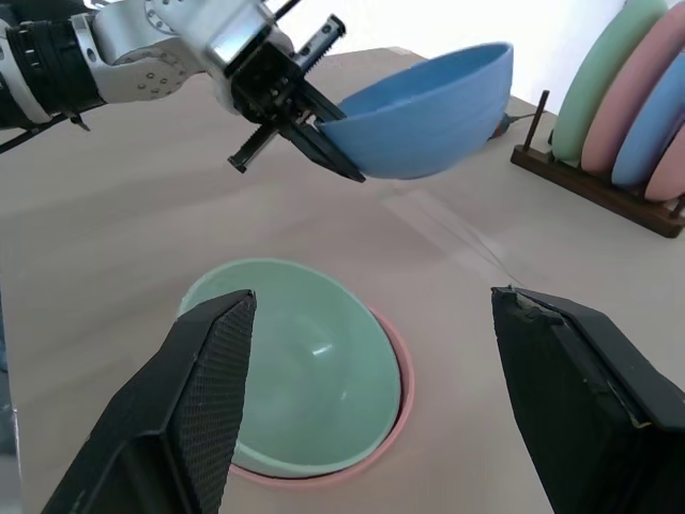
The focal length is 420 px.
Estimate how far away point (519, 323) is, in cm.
8.4
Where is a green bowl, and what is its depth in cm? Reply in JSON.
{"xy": [310, 376], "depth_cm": 27.6}
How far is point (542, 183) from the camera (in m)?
0.544
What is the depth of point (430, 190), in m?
0.504
